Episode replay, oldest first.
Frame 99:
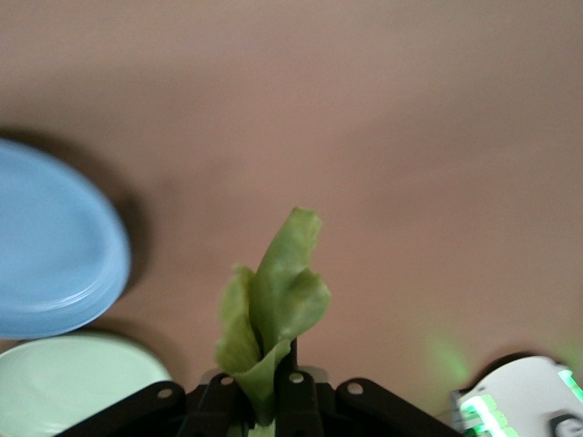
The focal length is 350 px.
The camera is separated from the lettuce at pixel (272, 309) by 134 millimetres.
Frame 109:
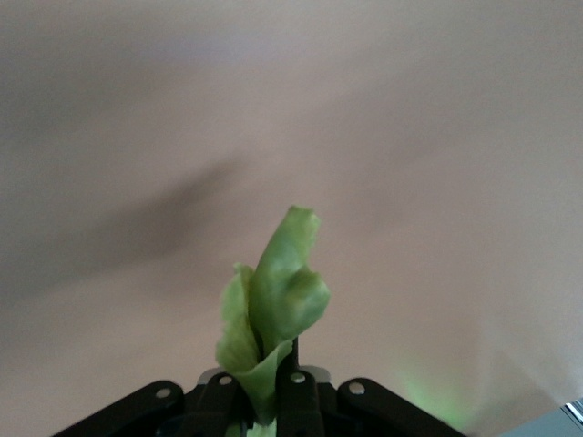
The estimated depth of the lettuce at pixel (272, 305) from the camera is 135 millimetres.
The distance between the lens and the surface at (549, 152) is 299 millimetres.
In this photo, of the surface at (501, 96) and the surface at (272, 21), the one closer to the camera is the surface at (272, 21).
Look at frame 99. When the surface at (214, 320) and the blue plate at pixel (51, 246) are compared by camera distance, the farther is the surface at (214, 320).
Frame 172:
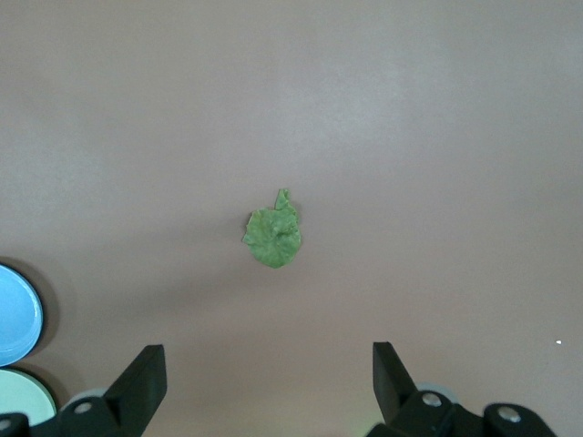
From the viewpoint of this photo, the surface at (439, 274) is 633 millimetres away.
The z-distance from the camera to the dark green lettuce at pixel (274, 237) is 612 millimetres.
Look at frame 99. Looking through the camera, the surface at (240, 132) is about 302 millimetres away.
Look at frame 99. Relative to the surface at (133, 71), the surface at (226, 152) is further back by 43 millimetres.
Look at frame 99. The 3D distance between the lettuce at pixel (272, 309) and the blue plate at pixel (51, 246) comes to 281 millimetres.
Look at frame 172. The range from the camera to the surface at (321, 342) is 653 millimetres.
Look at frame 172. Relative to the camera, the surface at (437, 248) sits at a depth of 625 millimetres.
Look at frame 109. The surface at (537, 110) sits 271 millimetres from the camera.
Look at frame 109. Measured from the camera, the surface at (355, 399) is 104 millimetres away.
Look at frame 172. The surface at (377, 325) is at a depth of 649 millimetres.
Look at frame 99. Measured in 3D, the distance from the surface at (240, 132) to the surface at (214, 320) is 220 millimetres.
